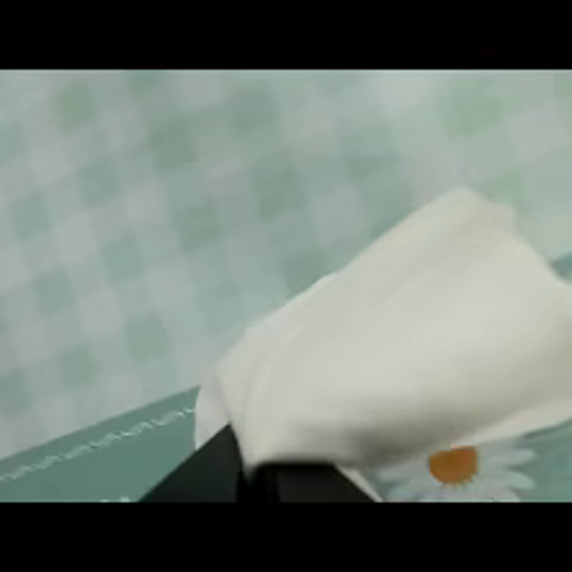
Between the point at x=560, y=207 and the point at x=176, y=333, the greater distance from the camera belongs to the point at x=176, y=333.
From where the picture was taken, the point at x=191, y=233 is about 55.3 cm away.
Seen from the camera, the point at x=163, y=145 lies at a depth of 55.3 cm.
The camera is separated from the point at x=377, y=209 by 51.7 cm.
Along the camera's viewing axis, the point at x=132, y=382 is 56.8 cm out.
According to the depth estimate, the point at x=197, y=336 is 55.5 cm from the camera.
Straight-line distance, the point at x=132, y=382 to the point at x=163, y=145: 22.9 cm.
